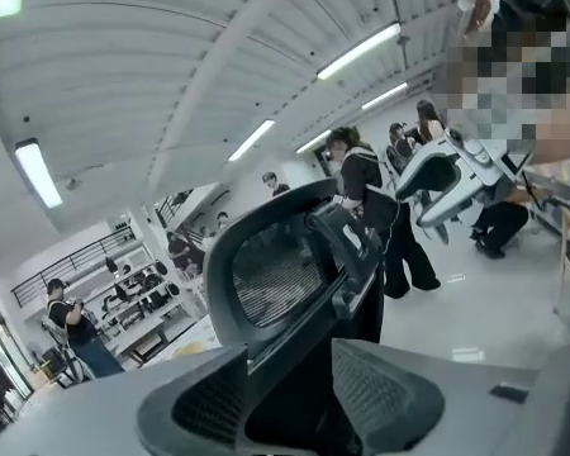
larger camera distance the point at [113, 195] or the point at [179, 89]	The point at [113, 195].
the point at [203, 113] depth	2.3 metres.
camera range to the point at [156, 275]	3.0 metres.
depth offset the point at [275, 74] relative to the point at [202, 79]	0.6 metres.
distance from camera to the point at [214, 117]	2.6 metres.
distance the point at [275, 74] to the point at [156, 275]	3.7 metres.
